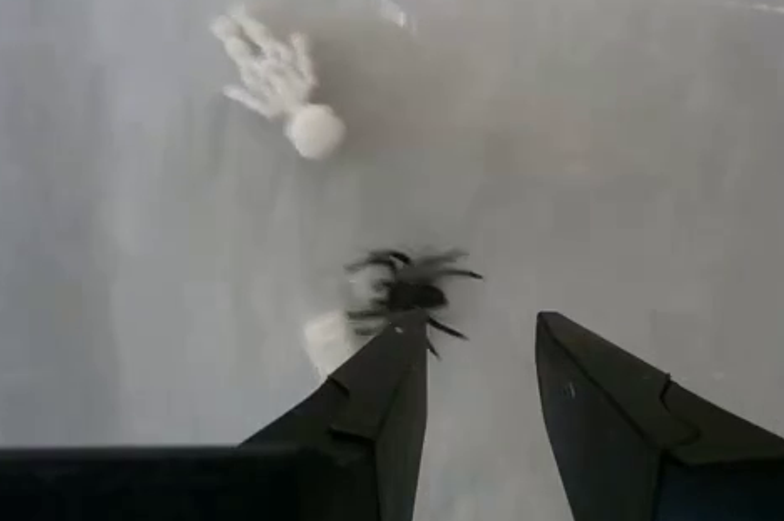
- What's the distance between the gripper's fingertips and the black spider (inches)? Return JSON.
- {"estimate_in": 1.5}
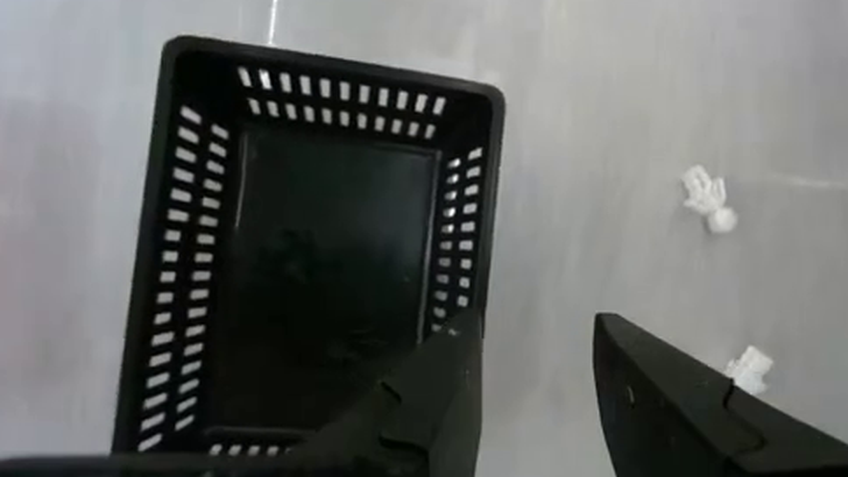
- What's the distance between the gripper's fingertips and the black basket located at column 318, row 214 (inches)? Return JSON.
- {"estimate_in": 6.0}
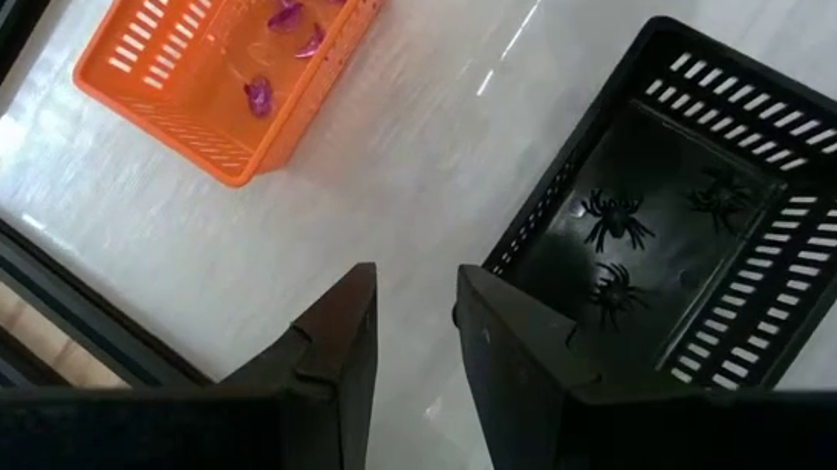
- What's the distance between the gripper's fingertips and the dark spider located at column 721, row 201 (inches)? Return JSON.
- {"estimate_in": 8.0}
